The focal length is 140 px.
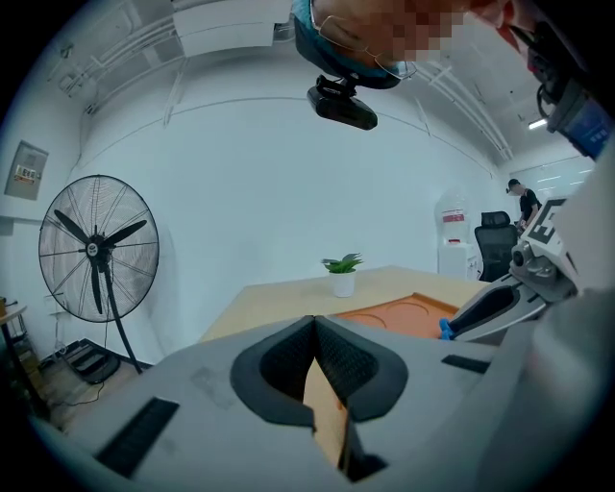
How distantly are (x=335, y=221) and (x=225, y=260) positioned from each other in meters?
0.70

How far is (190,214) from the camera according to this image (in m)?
0.71

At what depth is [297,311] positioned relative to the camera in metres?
0.44

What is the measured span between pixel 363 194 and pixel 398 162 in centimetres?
50.9

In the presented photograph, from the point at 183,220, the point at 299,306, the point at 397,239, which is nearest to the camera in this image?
the point at 299,306

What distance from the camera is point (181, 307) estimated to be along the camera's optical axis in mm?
685

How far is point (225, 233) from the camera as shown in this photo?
756 mm

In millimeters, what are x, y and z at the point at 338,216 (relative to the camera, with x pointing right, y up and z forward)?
(175, 185, 895)

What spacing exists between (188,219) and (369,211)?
1150mm

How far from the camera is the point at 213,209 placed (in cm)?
73.9

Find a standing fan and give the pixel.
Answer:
(97, 253)

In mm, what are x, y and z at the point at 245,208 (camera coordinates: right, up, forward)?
(-376, 218, 780)

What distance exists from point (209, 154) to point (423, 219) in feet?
5.53

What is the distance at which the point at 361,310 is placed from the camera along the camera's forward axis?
0.876ft

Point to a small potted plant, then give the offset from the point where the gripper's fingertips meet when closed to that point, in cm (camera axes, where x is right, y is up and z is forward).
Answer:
(343,274), offset (10.8, -4.8, 39.6)

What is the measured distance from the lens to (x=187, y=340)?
26.98 inches

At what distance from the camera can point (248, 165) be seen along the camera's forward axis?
2.558ft

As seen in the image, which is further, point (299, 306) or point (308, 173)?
point (308, 173)

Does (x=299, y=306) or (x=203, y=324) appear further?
(x=203, y=324)
